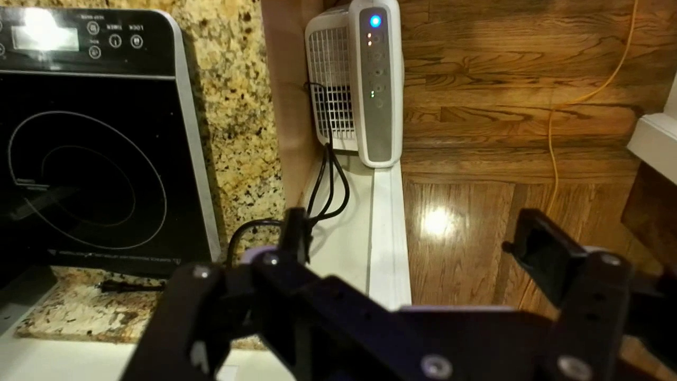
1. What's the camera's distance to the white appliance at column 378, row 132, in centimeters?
99.7 cm
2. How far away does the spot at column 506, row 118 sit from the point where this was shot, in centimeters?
142.1 cm
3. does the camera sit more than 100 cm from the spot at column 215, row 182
No
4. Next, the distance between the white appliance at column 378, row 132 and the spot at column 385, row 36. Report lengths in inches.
9.1 in
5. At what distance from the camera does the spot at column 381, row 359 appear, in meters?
0.071 m
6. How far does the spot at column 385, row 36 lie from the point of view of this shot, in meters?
0.882 m
